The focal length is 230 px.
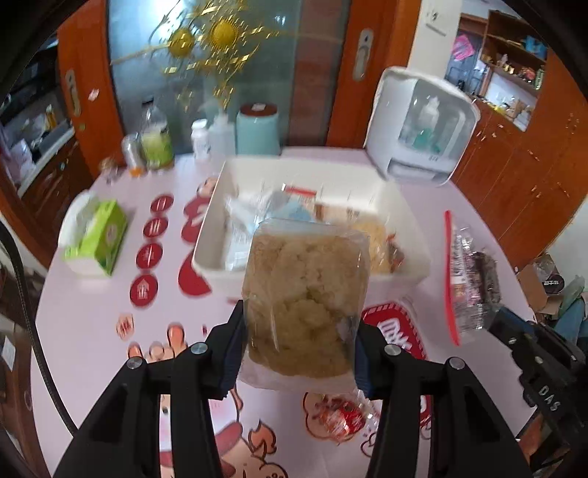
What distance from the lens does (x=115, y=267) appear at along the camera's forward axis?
1.044 feet

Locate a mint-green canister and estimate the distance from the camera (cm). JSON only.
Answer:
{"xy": [257, 130], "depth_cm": 45.2}

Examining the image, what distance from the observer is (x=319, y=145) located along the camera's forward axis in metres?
0.65

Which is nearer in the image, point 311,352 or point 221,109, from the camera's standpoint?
point 311,352

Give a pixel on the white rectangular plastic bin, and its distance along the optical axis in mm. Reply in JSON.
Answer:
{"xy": [217, 235], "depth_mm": 329}

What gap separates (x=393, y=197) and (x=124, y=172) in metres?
0.69

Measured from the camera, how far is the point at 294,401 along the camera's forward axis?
23.7cm

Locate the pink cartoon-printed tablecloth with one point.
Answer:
(84, 323)

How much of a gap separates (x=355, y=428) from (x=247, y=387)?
0.15 metres

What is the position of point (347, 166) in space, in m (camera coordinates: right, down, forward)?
(0.104, -0.158, 0.402)

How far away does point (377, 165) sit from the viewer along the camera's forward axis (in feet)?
1.81

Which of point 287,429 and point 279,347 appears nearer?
point 279,347

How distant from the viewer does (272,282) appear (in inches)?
3.92

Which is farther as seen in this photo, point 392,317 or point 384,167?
point 384,167

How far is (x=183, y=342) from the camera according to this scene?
0.877ft

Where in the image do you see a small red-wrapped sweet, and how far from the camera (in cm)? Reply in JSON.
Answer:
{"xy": [340, 419], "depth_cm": 22.4}

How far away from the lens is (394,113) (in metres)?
0.41

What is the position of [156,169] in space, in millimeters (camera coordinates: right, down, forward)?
(-345, -202, 476)

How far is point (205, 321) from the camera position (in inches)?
11.42

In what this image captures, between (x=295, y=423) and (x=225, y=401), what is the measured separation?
9.2 cm

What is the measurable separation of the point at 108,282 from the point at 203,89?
50.1 cm
